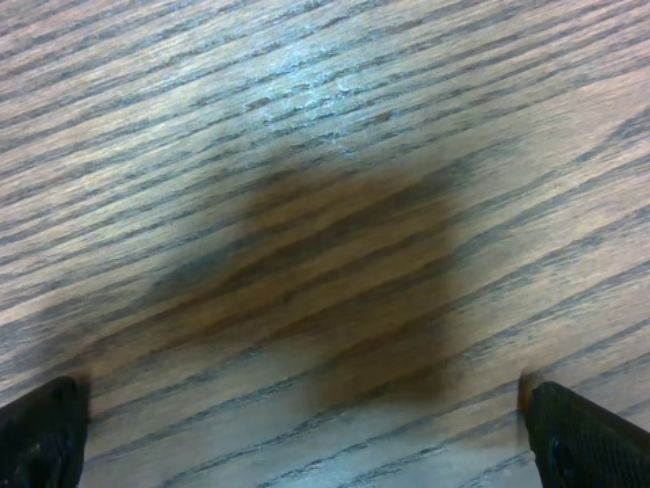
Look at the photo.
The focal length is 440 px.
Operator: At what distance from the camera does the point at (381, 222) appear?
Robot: 3.7 in
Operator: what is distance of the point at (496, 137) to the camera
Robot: 3.7 in
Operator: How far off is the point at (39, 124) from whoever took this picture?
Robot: 3.6 in
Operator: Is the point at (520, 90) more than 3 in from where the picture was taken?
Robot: Yes
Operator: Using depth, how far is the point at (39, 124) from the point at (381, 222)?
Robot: 3.0 in
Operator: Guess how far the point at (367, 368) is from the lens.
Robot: 3.9 in
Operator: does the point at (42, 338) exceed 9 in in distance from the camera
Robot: No
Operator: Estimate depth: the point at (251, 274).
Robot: 3.8 in
